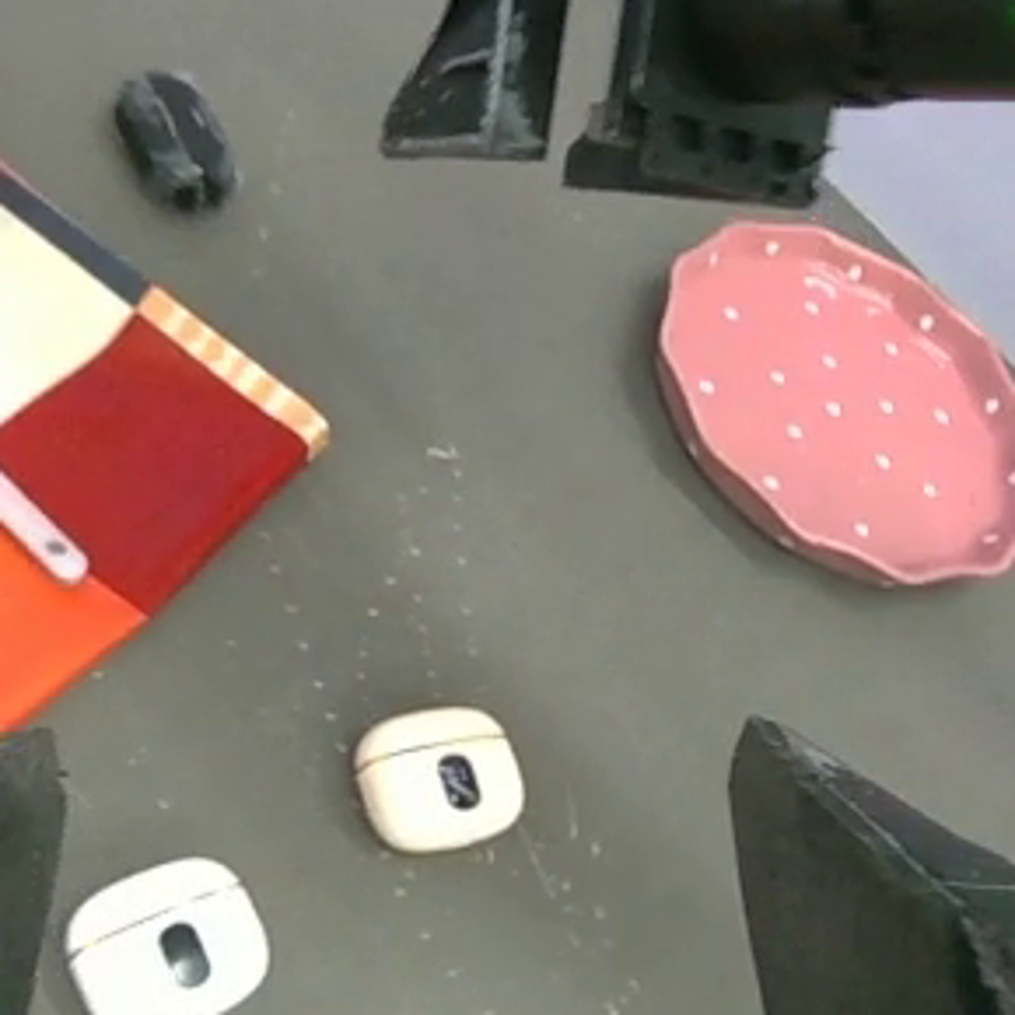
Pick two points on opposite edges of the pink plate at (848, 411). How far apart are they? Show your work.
Physical size ≈ 19.5 cm
Edge pixels: (681, 259), (1014, 559)
Size in pixels = √((1014 − 681)² + (559 − 259)²) = 448 px
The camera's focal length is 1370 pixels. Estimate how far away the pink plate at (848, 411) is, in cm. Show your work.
Depth = focal length × physical size ÷ size in pixels = 1370 × 19.5 ÷ 448 = 59.6 cm
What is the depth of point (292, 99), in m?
0.614
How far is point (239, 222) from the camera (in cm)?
56.3
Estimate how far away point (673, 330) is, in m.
0.592
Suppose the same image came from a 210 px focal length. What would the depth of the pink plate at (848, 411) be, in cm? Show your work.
Depth = focal length × physical size ÷ size in pixels = 210 × 19.5 ÷ 448 = 9.1 cm
